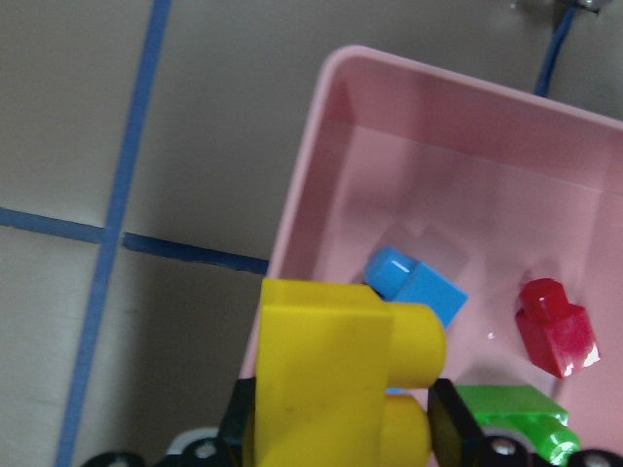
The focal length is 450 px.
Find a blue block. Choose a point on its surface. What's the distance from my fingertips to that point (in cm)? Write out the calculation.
Where the fingertips would meet: at (349, 397), depth ~ 16.0 cm
Blue block: at (403, 279), depth ~ 26.6 cm
Forward = object depth - fingertip depth = 26.6 - 16.0 = 10.6 cm
Right of the fingertips ~ 4.0 cm
Down from the fingertips ~ -3.1 cm
Total distance = sqrt(forward**2 + right**2 + down**2) = sqrt(10.6**2 + 4.0**2 + (-3.1)**2) = 11.7 cm
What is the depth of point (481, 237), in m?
0.306
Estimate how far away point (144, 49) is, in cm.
27.0
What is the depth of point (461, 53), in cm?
29.5
